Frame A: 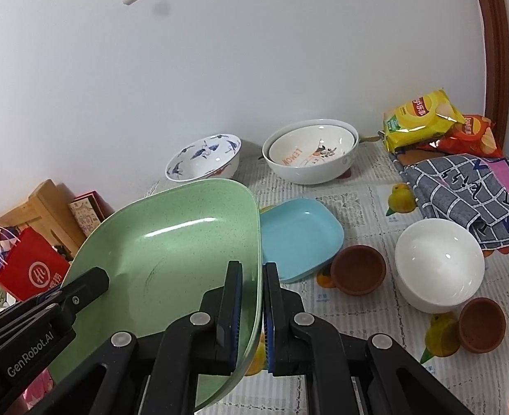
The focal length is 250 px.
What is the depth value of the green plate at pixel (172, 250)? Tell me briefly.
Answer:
171 mm from the camera.
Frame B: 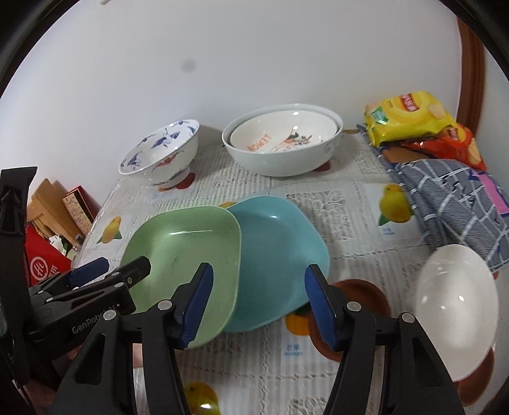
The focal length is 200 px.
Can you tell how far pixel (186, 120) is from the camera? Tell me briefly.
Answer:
361 mm.
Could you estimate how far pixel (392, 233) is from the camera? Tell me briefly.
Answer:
Depth: 198 mm.
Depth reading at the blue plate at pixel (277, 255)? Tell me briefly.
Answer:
It's about 212 mm away.
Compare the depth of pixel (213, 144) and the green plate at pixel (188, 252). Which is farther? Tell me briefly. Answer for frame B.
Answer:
My answer is pixel (213, 144).
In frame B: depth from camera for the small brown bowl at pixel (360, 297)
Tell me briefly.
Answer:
About 144 mm.
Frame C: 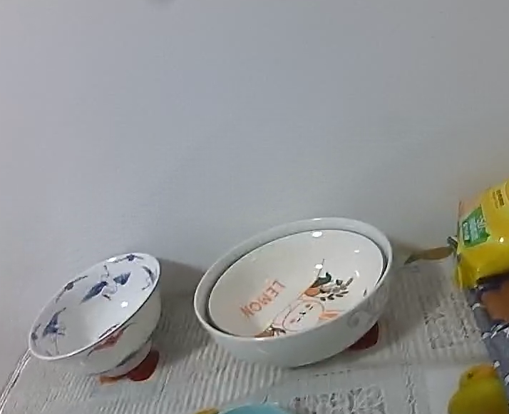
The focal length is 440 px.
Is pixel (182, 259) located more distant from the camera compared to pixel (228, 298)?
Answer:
yep
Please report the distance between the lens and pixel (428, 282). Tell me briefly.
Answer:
The depth is 434 mm.
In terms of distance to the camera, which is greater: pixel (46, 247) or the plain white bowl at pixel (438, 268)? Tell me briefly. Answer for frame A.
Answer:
Pixel (46, 247).
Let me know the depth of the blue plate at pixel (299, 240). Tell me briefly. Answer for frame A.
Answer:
The blue plate at pixel (299, 240) sits about 390 mm away.
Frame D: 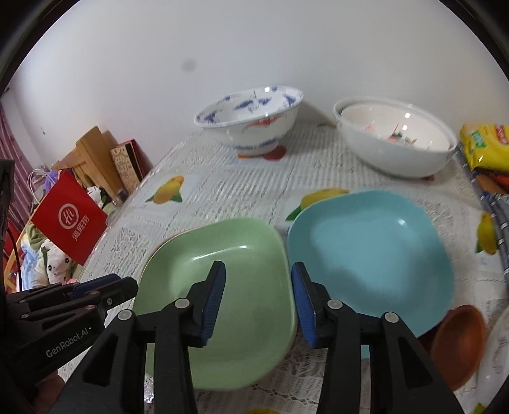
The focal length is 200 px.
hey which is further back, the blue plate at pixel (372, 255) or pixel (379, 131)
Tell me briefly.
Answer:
That would be pixel (379, 131).
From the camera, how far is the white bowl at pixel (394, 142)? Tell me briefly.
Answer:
That's 159 mm.
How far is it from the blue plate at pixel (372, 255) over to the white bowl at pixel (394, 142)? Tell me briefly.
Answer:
Approximately 118 mm.
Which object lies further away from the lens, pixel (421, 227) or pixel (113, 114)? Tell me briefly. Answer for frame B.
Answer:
Looks like pixel (113, 114).
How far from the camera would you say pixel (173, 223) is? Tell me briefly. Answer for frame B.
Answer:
Somewhere near 207 mm.
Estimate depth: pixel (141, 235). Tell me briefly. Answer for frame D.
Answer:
Depth: 243 mm.
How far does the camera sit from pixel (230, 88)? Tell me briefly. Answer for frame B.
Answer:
Its depth is about 333 mm.
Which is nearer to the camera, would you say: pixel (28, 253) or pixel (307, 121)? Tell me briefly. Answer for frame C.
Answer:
The closer one is pixel (307, 121).
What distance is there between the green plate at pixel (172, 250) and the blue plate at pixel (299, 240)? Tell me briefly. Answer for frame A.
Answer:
Roughly 255 mm in a straight line.
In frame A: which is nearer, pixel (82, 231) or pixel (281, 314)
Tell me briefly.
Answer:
Pixel (281, 314).
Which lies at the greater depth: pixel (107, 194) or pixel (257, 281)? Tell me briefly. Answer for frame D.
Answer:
Pixel (107, 194) is further away.
